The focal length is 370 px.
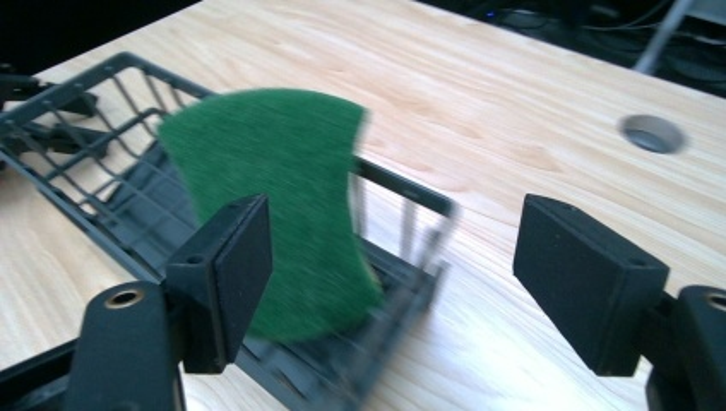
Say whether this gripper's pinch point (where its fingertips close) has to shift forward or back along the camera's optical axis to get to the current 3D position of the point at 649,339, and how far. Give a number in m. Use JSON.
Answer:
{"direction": "back", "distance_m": 0.044}

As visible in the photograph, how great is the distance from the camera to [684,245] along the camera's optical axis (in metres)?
0.248

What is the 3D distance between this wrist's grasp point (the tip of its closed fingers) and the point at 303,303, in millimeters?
65

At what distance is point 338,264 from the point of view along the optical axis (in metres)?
0.153

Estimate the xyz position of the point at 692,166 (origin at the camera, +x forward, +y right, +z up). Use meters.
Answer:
(0.291, 0.261, 0.031)

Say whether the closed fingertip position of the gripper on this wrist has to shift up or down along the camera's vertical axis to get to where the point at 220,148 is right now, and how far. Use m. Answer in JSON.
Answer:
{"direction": "up", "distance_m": 0.032}

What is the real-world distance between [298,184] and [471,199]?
0.169 m

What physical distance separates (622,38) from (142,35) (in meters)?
1.823

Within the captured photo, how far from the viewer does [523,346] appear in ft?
0.694

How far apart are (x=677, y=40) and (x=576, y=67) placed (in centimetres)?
173.3

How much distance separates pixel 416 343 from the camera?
215 millimetres

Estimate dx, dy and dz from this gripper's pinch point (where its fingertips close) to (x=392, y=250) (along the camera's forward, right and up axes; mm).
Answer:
(141, 12, -22)

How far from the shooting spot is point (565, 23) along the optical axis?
1627 mm

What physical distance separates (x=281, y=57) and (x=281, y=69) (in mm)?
23

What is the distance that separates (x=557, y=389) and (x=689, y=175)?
0.211 meters

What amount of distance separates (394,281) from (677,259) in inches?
7.71

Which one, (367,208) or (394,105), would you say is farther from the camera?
(394,105)

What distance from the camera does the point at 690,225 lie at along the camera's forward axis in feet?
0.845

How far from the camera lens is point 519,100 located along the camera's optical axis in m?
0.348

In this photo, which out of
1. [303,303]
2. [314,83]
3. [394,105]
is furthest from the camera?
[314,83]

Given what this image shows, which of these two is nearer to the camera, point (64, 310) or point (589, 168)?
point (64, 310)

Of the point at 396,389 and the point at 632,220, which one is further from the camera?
the point at 632,220

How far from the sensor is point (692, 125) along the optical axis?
12.57 inches

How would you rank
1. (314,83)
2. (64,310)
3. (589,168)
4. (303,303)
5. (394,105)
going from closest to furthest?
1. (303,303)
2. (64,310)
3. (589,168)
4. (394,105)
5. (314,83)

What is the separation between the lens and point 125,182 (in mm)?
240

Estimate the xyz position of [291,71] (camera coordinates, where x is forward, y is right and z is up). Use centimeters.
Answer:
(39.2, -7.3, 14.3)

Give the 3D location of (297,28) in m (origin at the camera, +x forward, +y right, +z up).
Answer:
(0.448, -0.078, 0.216)
